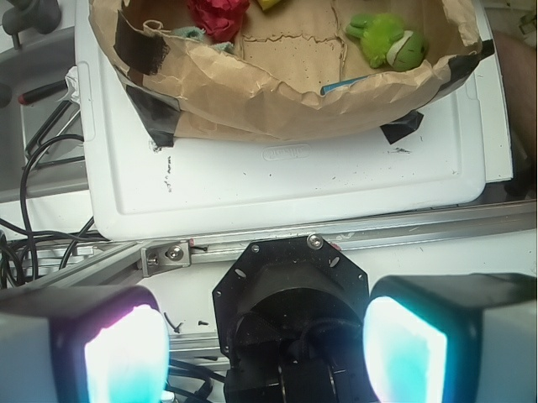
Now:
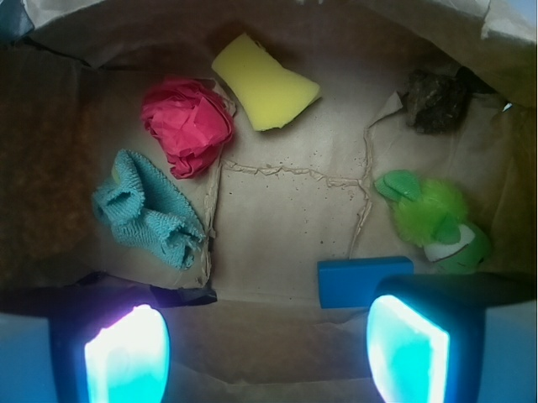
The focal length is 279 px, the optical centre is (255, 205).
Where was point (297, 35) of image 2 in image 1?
out of view
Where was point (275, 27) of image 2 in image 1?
out of view
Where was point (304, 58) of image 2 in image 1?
out of view
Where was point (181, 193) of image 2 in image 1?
hidden
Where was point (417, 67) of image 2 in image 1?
out of view
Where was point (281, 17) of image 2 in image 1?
out of view
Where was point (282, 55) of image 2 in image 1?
out of view
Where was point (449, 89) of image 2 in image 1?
out of view
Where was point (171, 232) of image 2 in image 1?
hidden
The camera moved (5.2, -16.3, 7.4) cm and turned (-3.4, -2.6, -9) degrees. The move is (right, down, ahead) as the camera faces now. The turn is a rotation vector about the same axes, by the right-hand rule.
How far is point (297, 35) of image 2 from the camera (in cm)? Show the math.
Match in image 1: out of view, so can't triangulate
Depth ≈ 16.9 cm
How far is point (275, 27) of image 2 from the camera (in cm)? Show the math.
Match in image 1: out of view, so can't triangulate
Depth ≈ 16.3 cm
